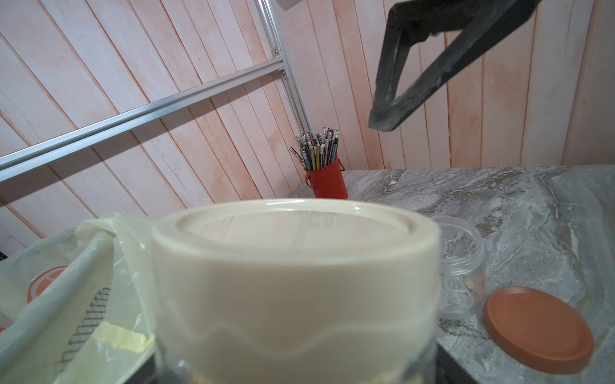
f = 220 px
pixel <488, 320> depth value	25.1 cm
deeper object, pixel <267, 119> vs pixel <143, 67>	pixel <267, 119>
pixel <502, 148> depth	50.4 cm
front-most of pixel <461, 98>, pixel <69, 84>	pixel <69, 84>
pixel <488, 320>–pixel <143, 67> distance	71.7 cm
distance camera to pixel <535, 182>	40.5 cm
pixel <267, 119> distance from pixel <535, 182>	65.5 cm
